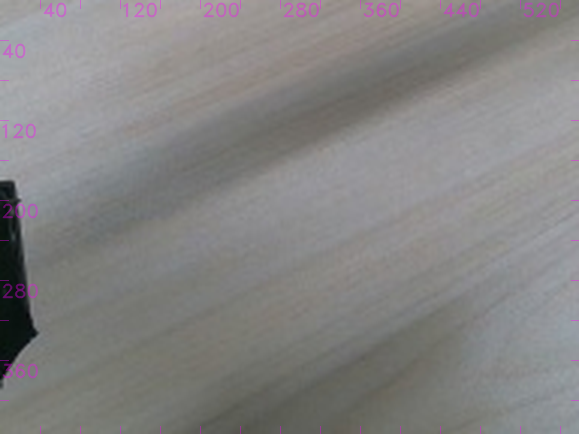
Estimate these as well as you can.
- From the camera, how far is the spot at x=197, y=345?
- 14.0cm
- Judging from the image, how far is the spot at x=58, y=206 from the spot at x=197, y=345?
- 4.4cm
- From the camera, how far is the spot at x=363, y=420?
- 13.8cm
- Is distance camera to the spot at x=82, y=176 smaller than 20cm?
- yep
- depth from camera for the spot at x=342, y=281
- 14.3cm
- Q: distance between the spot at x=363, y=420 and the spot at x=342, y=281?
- 2.9cm
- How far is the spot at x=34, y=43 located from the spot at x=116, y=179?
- 4.0cm
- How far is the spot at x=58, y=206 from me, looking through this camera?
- 14.5cm
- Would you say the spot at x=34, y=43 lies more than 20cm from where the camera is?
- nope
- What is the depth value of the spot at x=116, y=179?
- 14.6cm
